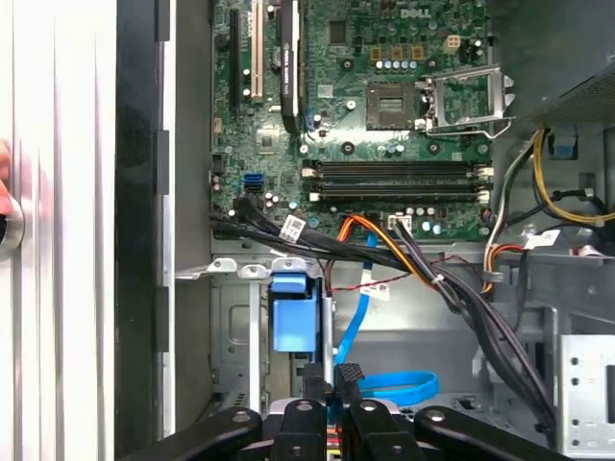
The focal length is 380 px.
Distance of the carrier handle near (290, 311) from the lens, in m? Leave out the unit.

0.193

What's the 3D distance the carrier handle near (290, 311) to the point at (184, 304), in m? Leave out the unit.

0.110

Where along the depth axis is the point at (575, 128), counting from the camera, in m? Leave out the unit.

0.318

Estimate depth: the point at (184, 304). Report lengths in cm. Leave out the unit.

27.0

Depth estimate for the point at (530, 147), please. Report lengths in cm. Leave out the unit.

32.2

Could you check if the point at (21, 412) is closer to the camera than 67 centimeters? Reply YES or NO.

YES

